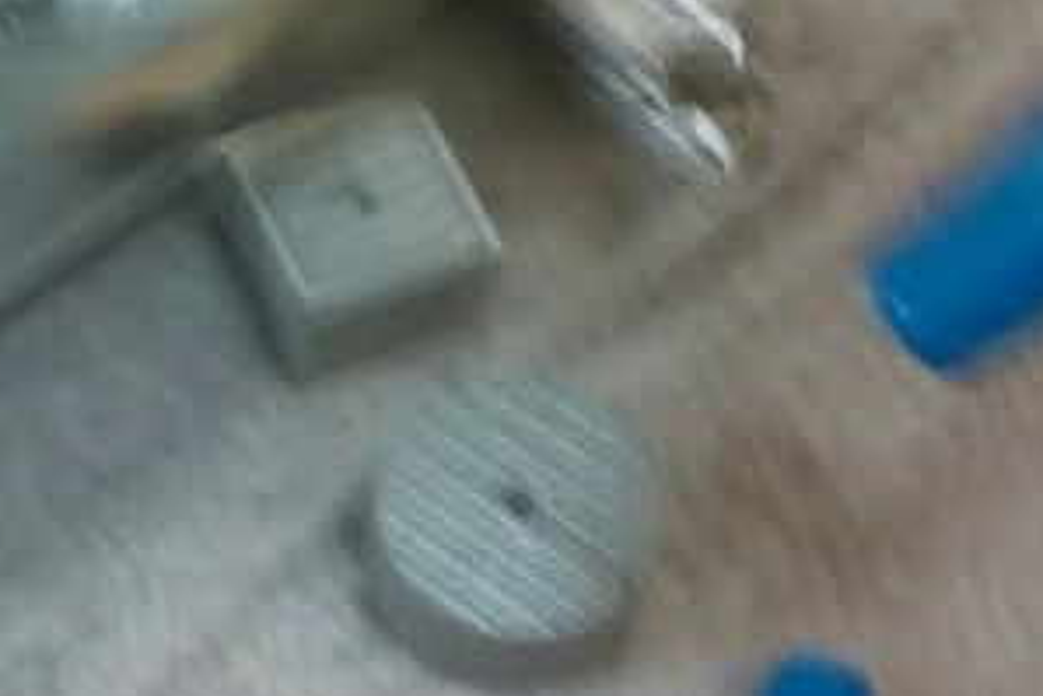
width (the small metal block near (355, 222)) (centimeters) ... 4
